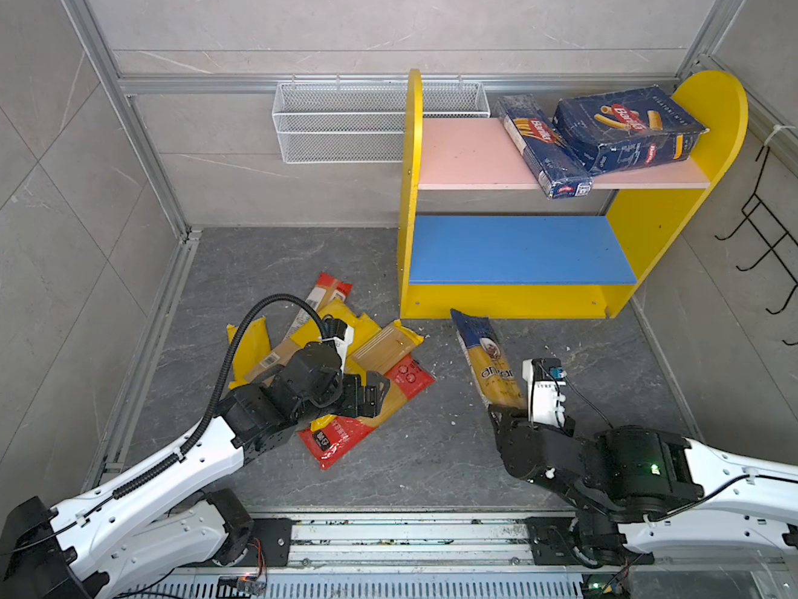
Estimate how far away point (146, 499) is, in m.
0.445
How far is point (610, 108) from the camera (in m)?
0.767
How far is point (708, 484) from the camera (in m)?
0.440
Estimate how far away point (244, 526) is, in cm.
65.5
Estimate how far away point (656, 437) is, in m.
0.468
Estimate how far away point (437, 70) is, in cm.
92.8
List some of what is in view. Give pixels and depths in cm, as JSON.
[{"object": "white wire mesh basket", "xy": [344, 128], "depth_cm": 89.8}]
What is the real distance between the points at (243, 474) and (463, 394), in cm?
46.1
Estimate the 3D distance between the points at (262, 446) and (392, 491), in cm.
38.2
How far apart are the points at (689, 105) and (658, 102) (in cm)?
5.6
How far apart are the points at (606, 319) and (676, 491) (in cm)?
66.6
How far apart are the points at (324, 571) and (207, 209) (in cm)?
90.8
